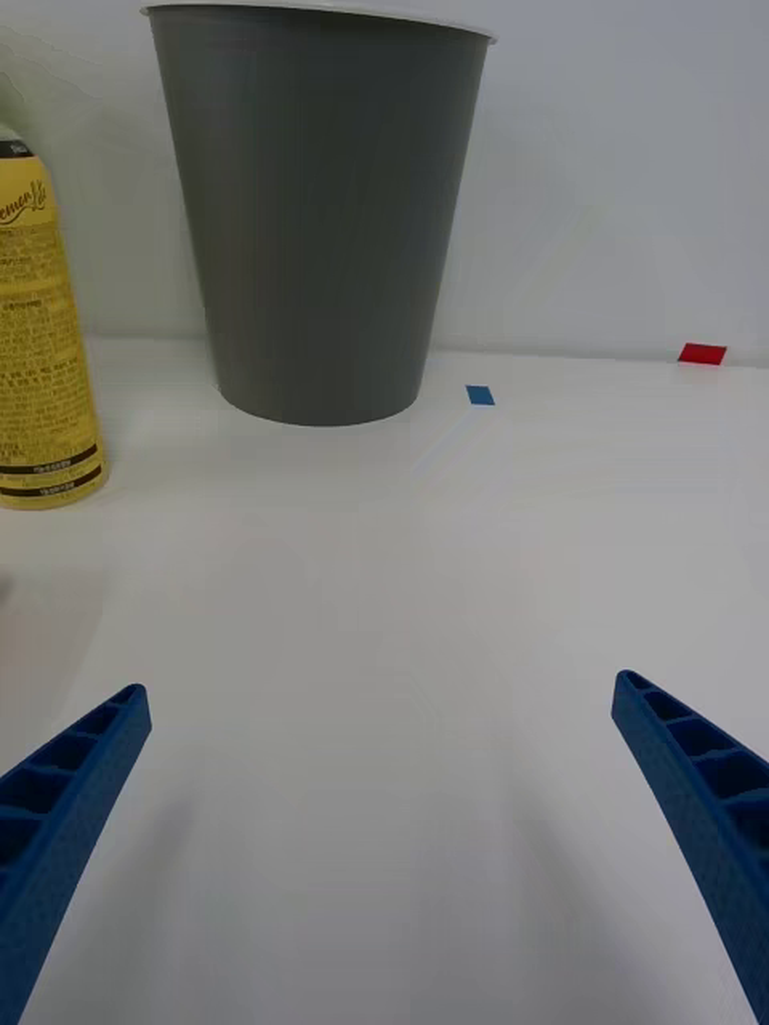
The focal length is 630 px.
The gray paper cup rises 22.4 centimetres from the table.
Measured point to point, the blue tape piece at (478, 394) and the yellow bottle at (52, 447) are 31.7 centimetres apart.
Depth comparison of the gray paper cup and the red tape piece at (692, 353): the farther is the red tape piece.
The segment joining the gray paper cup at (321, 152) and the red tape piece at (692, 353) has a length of 44.0 centimetres.
